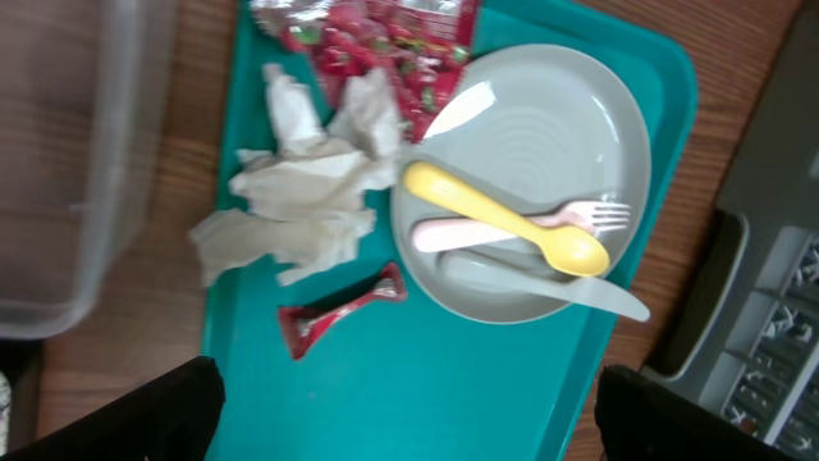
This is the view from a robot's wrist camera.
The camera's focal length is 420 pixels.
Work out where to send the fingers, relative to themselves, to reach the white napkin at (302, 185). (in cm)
5.4 cm to the left, 0.0 cm up, 13.0 cm forward

